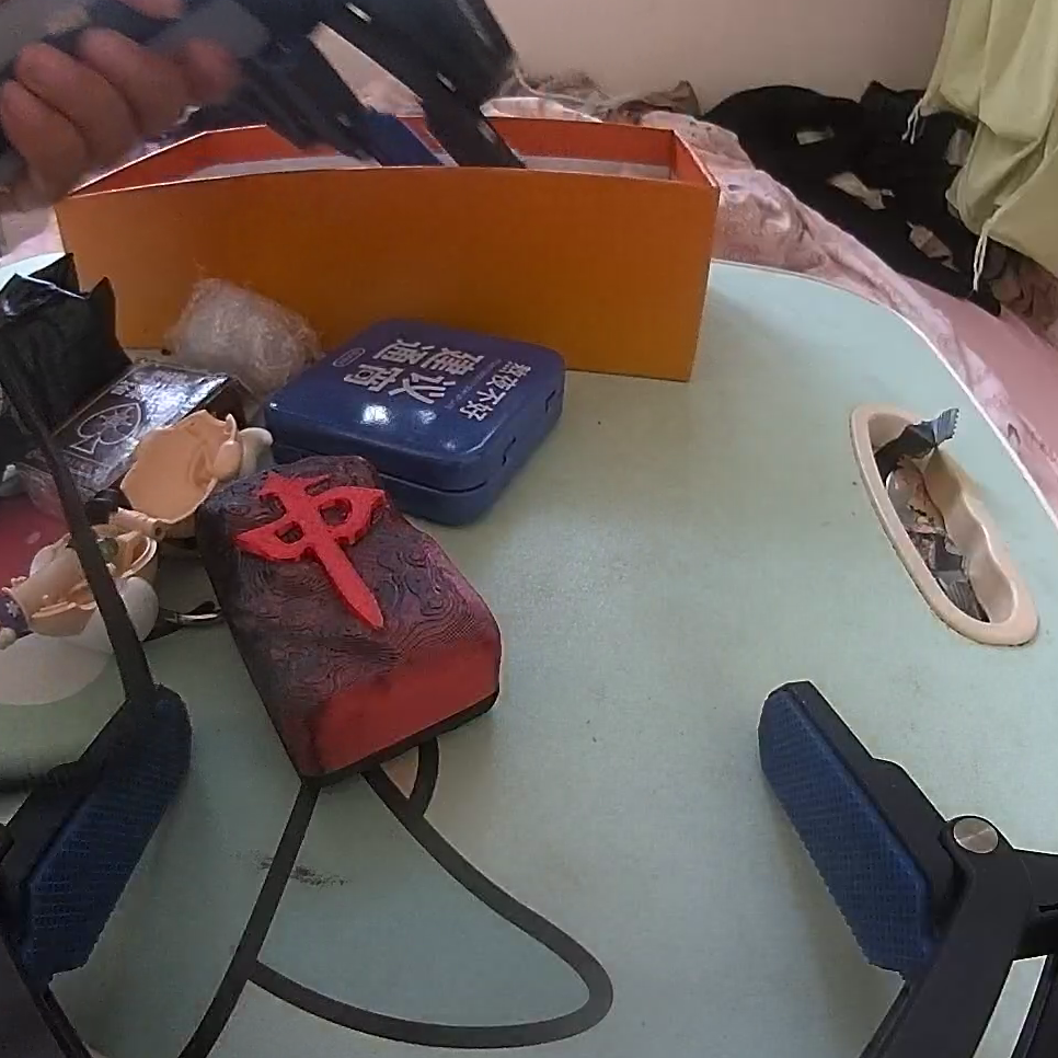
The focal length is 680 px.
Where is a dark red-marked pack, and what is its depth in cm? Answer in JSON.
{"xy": [368, 645], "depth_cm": 10.0}
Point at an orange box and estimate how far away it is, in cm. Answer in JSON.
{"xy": [582, 255], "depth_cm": 19.2}
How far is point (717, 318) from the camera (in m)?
0.269
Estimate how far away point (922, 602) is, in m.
0.156
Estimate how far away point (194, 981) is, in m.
0.078
